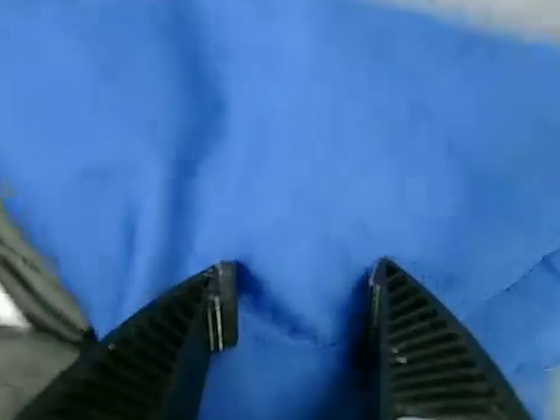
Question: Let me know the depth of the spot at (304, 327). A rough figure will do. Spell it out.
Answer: one hundred forty-eight millimetres

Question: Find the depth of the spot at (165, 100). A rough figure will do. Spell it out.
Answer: one hundred fifty-two millimetres

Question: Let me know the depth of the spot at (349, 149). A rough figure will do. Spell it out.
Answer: one hundred fifty-two millimetres

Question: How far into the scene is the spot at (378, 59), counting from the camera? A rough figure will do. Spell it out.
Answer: one hundred fifty-eight millimetres

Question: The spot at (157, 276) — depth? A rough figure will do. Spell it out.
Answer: one hundred forty-seven millimetres

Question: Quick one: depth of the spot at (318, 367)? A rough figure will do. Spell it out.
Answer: one hundred forty-nine millimetres

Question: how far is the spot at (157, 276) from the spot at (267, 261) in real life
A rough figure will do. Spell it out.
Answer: thirty millimetres

